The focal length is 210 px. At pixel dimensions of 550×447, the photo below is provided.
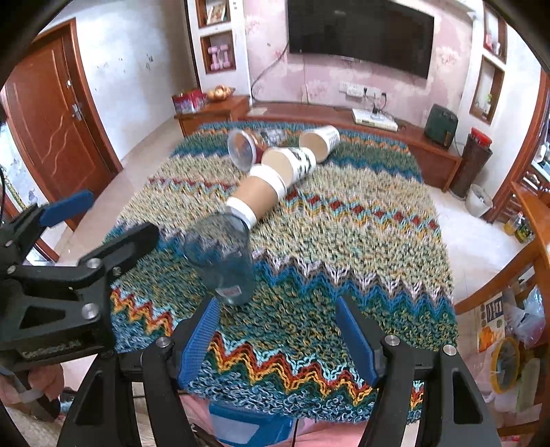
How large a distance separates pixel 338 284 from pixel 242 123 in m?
0.555

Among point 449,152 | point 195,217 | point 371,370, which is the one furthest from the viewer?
point 449,152

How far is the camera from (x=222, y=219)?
0.199 meters

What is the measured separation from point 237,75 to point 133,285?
1.720 m

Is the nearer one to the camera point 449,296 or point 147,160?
point 449,296

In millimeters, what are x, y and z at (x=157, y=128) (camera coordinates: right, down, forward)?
(-1530, -1448, 2096)

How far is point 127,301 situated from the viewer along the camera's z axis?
262 millimetres

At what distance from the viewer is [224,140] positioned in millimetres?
514

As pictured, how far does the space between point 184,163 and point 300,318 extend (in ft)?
1.452

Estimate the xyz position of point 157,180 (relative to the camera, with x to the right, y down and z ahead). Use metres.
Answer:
(-0.286, -0.149, 0.429)

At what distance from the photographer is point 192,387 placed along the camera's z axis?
195mm

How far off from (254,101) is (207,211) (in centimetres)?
166.9

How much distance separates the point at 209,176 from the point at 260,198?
183 mm

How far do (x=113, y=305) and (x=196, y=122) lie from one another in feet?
4.832

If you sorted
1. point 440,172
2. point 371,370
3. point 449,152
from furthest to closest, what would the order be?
point 440,172 > point 449,152 > point 371,370

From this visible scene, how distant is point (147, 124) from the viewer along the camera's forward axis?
6.353 ft

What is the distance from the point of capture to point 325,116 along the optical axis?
1.291 m

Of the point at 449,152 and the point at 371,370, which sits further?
the point at 449,152

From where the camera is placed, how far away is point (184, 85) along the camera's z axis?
2.205 meters

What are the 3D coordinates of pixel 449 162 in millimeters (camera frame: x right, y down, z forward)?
(1291, -609, 1129)

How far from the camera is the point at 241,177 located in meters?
0.410

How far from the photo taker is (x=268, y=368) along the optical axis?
0.696ft

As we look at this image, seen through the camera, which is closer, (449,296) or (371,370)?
(371,370)
